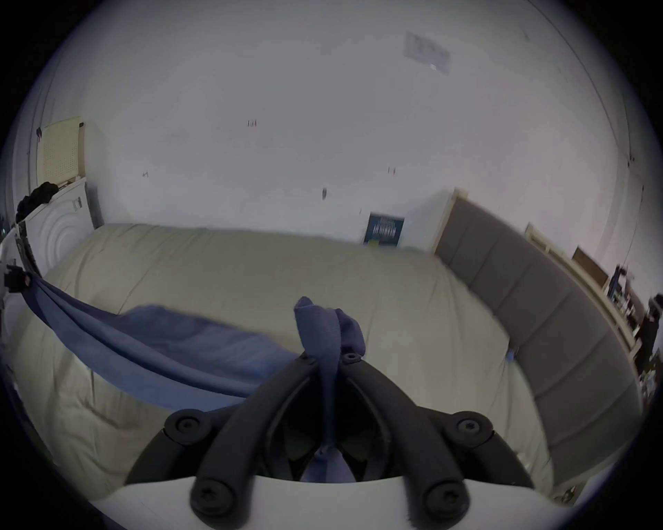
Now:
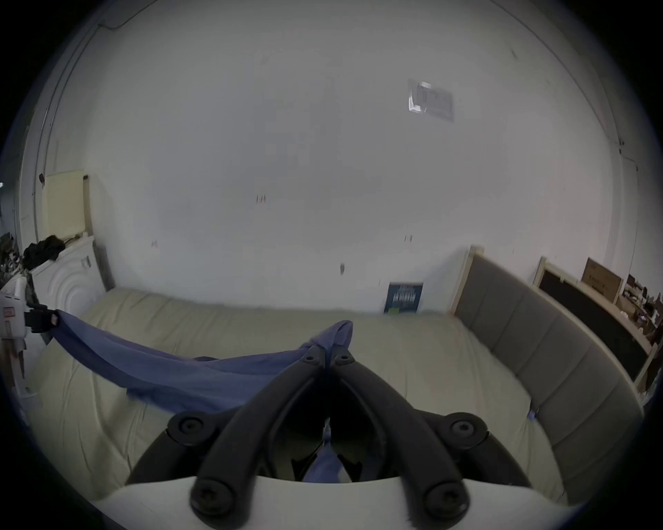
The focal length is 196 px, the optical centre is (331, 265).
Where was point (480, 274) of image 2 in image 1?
[461, 215]
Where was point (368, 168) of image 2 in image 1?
[357, 101]
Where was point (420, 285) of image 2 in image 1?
[401, 219]
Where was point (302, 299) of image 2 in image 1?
[283, 223]
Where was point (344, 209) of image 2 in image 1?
[330, 136]
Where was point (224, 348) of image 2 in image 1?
[202, 258]
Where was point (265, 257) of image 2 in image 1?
[250, 179]
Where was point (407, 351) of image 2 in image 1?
[382, 272]
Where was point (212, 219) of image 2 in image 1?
[204, 144]
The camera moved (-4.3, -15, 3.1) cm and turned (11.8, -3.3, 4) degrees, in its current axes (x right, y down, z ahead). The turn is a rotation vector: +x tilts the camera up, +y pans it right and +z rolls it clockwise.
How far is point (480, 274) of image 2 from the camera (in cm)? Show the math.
Same point in image 1: (461, 215)
Lens distortion: too large to triangulate
Depth ≈ 66.8 cm
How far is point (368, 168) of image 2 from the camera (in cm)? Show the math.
Same point in image 1: (357, 101)
Lens distortion: too large to triangulate
Depth ≈ 67.7 cm
